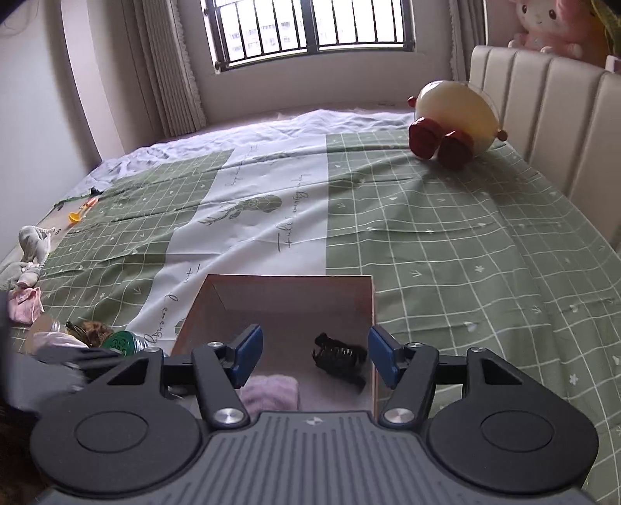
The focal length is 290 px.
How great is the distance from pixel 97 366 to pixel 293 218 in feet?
1.297

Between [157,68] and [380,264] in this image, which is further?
[157,68]

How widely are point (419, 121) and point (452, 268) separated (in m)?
0.387

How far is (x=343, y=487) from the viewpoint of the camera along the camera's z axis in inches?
1.48

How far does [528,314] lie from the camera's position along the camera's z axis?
0.274 metres

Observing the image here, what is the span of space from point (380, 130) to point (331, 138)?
0.562 ft

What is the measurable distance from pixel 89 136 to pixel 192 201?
1.361m

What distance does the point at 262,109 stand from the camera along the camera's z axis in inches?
71.74

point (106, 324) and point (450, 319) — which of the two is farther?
point (106, 324)

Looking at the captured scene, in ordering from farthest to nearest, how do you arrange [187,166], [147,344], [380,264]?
[187,166] > [380,264] > [147,344]

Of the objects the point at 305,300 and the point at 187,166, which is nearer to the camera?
the point at 305,300

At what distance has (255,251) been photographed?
455 millimetres

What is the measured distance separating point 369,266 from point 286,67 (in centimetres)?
182.3

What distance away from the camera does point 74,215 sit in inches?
28.44

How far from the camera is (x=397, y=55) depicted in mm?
1472

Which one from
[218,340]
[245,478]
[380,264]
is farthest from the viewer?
[380,264]

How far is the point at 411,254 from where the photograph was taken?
407mm

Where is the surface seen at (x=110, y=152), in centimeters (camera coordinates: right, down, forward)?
(-130.8, -70.2, 140.3)

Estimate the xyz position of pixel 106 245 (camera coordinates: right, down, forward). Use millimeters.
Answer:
(-492, -42, 552)

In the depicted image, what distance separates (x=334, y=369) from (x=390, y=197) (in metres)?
0.354

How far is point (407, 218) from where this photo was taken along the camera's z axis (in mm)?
470

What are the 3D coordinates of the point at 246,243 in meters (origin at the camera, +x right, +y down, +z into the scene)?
(-0.115, -0.032, 0.468)

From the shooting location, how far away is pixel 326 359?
0.286m
